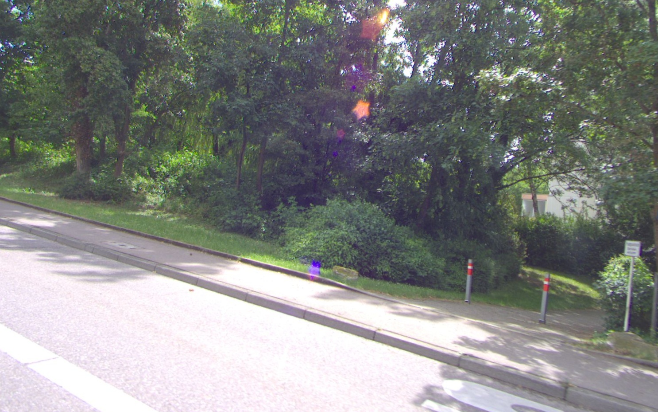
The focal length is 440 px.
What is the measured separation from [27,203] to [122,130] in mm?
5230

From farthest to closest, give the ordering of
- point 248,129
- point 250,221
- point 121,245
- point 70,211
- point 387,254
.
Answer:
point 248,129 > point 250,221 > point 70,211 > point 387,254 > point 121,245

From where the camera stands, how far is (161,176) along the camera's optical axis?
19741 mm

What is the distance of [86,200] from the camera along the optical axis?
16638mm

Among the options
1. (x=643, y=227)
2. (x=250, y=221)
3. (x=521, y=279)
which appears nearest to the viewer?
(x=250, y=221)

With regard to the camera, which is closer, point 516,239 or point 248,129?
point 248,129

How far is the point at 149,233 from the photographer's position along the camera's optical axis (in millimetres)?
10591

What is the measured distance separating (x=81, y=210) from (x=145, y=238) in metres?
4.50

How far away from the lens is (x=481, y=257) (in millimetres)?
13716

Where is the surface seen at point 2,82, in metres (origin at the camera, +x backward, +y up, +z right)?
(-24.32, 6.71, -18.48)

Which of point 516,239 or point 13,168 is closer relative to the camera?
point 516,239

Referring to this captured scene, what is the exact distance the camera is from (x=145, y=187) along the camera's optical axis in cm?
1859

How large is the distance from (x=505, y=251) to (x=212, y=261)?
14.1m

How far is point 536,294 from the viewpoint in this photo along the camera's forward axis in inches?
633

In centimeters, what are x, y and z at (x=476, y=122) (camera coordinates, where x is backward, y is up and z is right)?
(-1236, 225, 415)

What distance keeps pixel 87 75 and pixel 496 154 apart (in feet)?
49.7

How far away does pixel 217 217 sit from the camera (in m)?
15.7

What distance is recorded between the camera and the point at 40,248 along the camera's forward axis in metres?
7.88

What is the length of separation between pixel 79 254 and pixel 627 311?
377 inches

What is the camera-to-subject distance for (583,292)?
64.8 ft

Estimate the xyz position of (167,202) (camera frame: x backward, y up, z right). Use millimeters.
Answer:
(-17434, 118, -6509)

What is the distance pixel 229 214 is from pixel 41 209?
568cm

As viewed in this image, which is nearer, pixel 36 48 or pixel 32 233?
pixel 32 233
